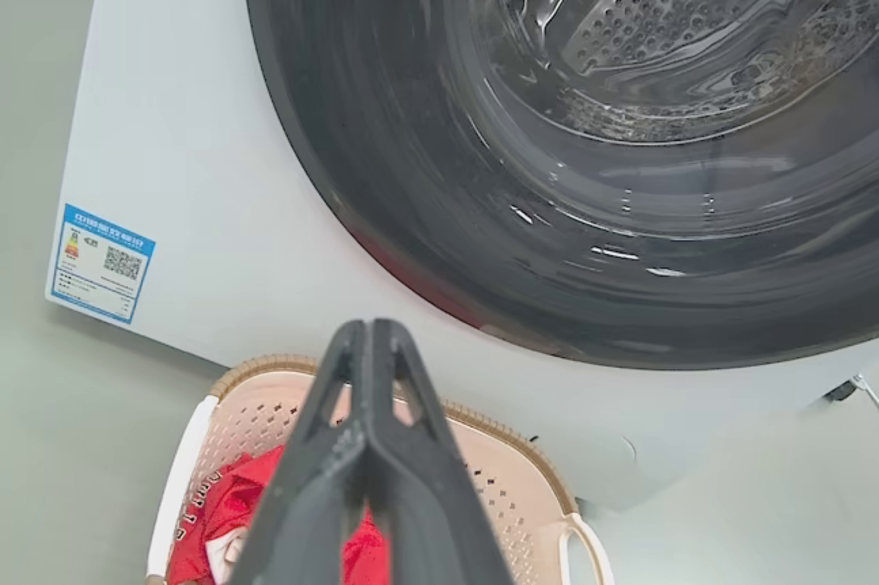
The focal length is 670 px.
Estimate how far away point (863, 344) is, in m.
0.479
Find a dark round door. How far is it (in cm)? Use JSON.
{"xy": [332, 48], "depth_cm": 35.4}
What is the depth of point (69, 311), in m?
0.600
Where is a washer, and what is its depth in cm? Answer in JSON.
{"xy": [169, 114], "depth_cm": 42.1}
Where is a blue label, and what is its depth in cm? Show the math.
Pixel: (102, 262)
Edge pixels: (55, 252), (144, 279)
Size in the image = sqrt((144 - 55)^2 + (279 - 252)^2) = 93 px
Physical size: about 7.2 cm
Distance = focal length * physical size / size in the image = 670 * 7.2 / 93 = 51.9 cm
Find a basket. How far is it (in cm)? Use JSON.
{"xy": [527, 478], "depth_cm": 53.1}
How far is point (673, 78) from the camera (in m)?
0.401
